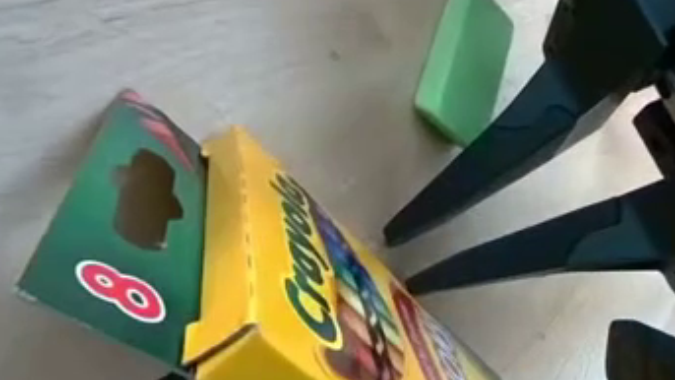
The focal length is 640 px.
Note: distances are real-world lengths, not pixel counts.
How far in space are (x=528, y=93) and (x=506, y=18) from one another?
0.210 ft

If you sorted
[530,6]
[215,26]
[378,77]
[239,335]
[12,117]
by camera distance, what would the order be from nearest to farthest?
[239,335] < [12,117] < [215,26] < [378,77] < [530,6]

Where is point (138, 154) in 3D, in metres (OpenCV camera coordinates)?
(-0.032, -0.005, 0.106)

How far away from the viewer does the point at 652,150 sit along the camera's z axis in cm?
15.8

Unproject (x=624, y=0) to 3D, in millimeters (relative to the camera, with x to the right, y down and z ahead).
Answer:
(59, -39, 129)

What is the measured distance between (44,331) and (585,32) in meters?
0.121

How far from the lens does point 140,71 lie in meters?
0.126

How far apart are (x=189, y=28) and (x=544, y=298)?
0.133 meters

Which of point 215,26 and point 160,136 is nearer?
point 160,136

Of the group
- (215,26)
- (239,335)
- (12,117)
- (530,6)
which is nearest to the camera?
(239,335)

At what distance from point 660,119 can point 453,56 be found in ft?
0.193

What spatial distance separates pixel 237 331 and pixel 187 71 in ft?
0.243

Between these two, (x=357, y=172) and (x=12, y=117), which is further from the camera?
(x=357, y=172)

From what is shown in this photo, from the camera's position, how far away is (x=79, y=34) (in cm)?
12.0

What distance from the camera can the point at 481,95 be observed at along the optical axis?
184 millimetres

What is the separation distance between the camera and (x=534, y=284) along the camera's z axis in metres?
0.196

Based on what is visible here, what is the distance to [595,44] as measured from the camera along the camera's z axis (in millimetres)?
136

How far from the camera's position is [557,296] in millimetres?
204

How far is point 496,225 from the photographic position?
0.621 feet

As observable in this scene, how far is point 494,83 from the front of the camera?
190mm

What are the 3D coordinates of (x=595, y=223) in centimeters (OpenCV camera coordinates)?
(5.7, 0.7, 13.6)

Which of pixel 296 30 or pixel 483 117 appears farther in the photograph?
pixel 483 117

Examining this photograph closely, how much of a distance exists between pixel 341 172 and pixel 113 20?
5.8 cm
